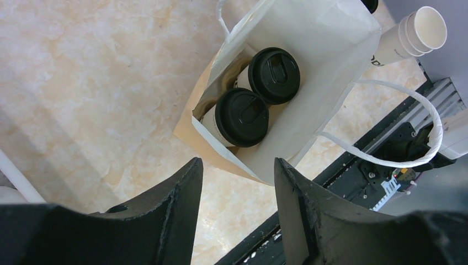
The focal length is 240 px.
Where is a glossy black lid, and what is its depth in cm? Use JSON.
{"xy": [241, 111], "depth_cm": 33.4}
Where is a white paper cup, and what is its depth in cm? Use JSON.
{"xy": [426, 27], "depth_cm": 46.9}
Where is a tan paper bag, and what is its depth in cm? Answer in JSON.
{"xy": [325, 30], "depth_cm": 30.5}
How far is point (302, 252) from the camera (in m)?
0.081
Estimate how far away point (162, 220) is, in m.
0.070
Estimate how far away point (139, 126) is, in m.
0.435
